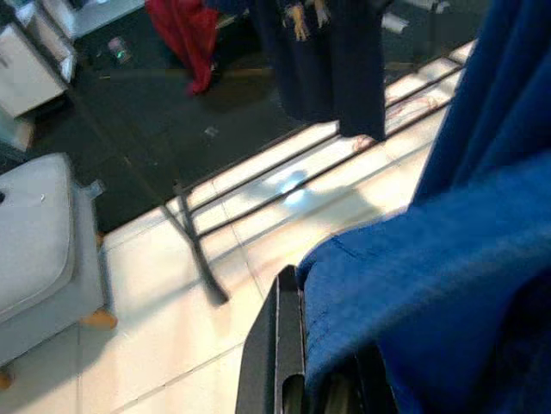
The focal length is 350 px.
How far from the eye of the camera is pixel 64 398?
0.943 meters

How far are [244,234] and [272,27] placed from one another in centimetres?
61.6

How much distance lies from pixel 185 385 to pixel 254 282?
31.0 cm

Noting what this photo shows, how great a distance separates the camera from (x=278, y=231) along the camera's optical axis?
1.078 metres

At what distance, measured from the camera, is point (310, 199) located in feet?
3.681

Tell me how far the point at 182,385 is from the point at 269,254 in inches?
16.18

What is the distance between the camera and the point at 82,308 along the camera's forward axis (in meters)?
0.880

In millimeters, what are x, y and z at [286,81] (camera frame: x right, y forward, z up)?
(20, 808, 289)

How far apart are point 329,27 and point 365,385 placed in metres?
0.720

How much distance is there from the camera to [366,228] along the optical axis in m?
0.080

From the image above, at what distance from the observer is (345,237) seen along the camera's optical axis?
0.268 ft

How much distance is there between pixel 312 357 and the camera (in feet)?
0.212

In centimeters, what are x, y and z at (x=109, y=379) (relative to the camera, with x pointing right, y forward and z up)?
(-45.5, 93.9, -46.8)

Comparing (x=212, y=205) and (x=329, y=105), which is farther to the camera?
(x=212, y=205)

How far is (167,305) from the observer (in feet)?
3.376

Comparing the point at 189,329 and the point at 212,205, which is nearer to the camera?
the point at 189,329

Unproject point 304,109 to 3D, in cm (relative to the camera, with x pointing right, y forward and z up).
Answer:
(6.6, 85.9, 23.7)

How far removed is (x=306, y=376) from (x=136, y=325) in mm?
1090

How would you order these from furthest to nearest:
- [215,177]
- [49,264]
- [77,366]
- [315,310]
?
[215,177], [77,366], [49,264], [315,310]

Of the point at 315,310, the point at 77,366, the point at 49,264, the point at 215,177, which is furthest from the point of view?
the point at 215,177

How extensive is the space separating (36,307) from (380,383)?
0.956 meters

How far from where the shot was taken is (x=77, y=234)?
93.9 cm
